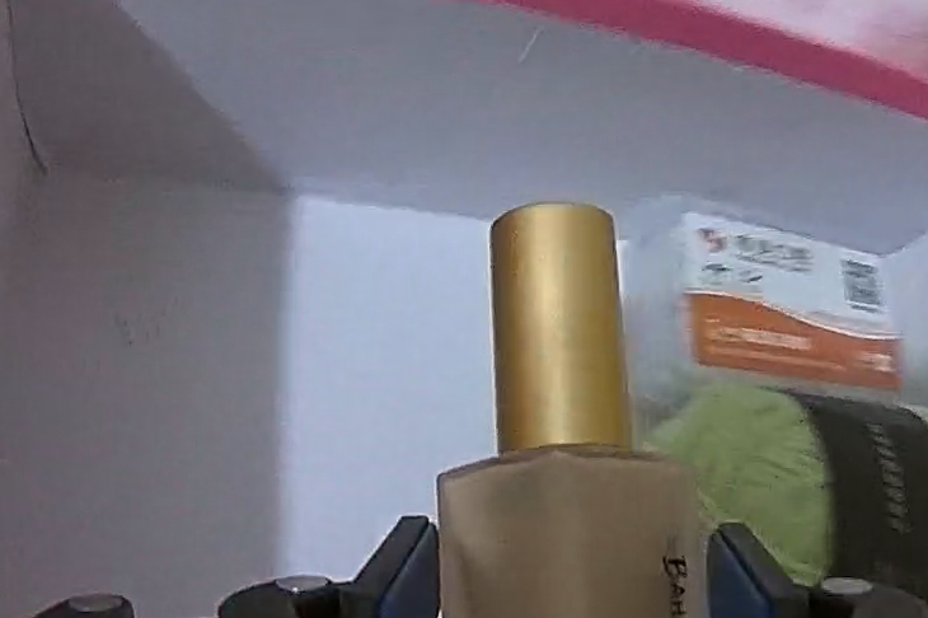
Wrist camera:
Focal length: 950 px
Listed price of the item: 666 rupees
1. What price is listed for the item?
666 rupees
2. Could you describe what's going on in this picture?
A gripper appears to be holding a tan object with a gold cylindrical top inside a pale, box-like space. Behind it on the right are a white and orange label and something bright green with a dark band. A pink edge runs across the upper right.
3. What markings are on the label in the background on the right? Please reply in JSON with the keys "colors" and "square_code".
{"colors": ["white", "orange"], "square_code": true}
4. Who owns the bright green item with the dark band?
The photo can't tell me who owns it.
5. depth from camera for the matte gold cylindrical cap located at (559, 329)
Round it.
0.16 metres
